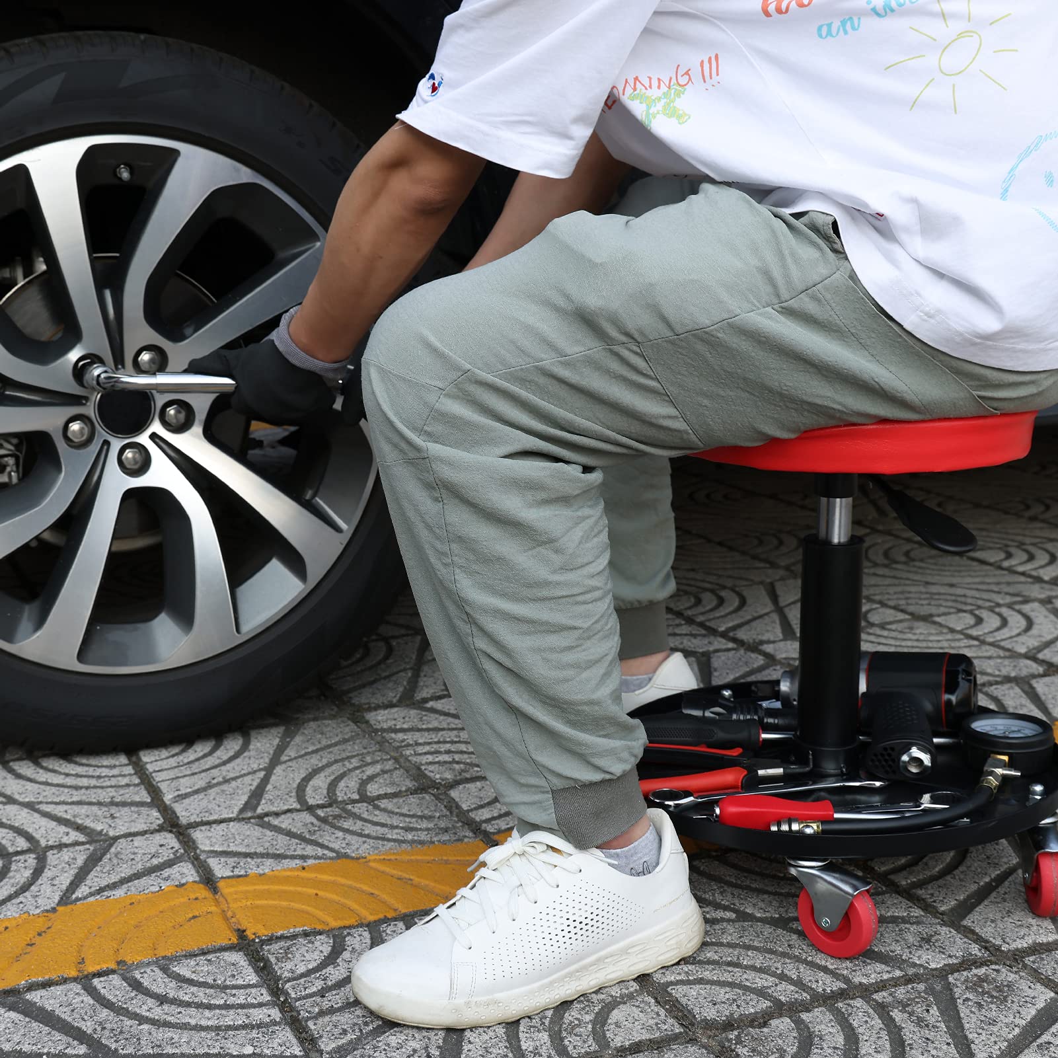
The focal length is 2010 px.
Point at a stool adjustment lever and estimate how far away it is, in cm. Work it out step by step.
Location: (927, 521)
Endpoints: (871, 480), (971, 550)
Apparent span = sqrt((971 - 871)^2 + (550 - 480)^2) = 122 px
True span: about 10.7 cm
Distance = focal length * true span / apparent span = 2010 * 10.7 / 122 = 176.3 cm
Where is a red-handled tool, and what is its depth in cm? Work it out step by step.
Location: (804, 811)
Endpoints: (716, 813), (944, 806)
Apparent span = sqrt((944 - 716)^2 + (813 - 806)^2) = 228 px
True span: about 19.2 cm
Distance = focal length * true span / apparent span = 2010 * 19.2 / 228 = 169.3 cm
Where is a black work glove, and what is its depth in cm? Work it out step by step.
Location: (269, 384)
Endpoints: (197, 357), (328, 410)
Apparent span = sqrt((328 - 197)^2 + (410 - 357)^2) = 141 px
True span: about 12.6 cm
Distance = focal length * true span / apparent span = 2010 * 12.6 / 141 = 179.6 cm
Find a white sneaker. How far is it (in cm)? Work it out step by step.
Location: (533, 936)
Endpoints: (352, 992), (686, 885)
Apparent span = sqrt((686 - 352)^2 + (992 - 885)^2) = 351 px
True span: about 28.3 cm
Distance = focal length * true span / apparent span = 2010 * 28.3 / 351 = 162.1 cm
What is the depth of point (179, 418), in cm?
203.9
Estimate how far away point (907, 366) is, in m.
1.565
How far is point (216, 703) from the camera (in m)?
2.083
